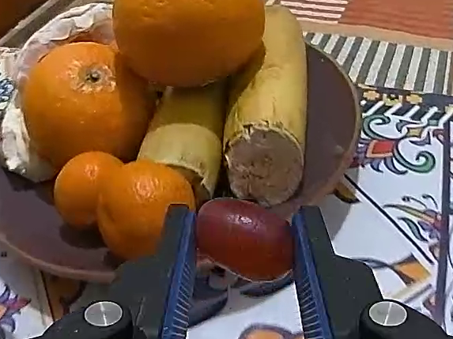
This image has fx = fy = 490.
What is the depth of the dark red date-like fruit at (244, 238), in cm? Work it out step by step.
True span ~ 1.7 cm
Endpoints: (229, 269), (260, 207)
Span in pixels = sqrt((260 - 229)**2 + (269 - 207)**2) = 69 px
Distance from the camera = focal length * true span / span in pixels = 490 * 1.7 / 69 = 12.1 cm
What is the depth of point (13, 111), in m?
0.23
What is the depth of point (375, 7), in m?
0.75
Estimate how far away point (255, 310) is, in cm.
17.1
